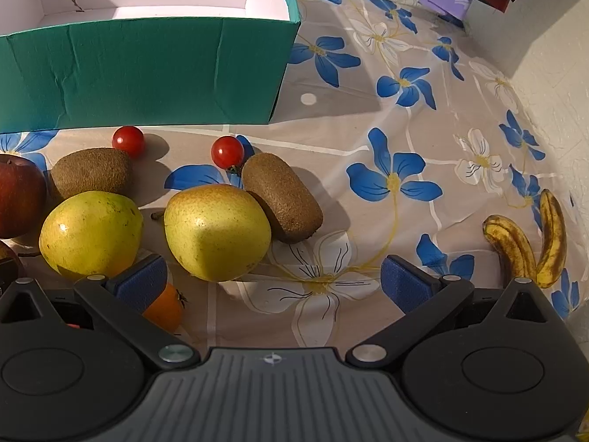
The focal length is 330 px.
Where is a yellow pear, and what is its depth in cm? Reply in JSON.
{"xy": [216, 228], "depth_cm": 18.0}
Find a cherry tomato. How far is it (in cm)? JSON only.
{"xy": [128, 139], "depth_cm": 23.2}
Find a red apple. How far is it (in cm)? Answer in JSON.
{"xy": [4, 189], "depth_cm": 15.5}
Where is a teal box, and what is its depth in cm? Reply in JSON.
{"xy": [136, 26], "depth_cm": 17.7}
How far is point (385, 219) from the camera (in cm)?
26.7
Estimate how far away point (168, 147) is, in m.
0.258
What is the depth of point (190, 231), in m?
0.181
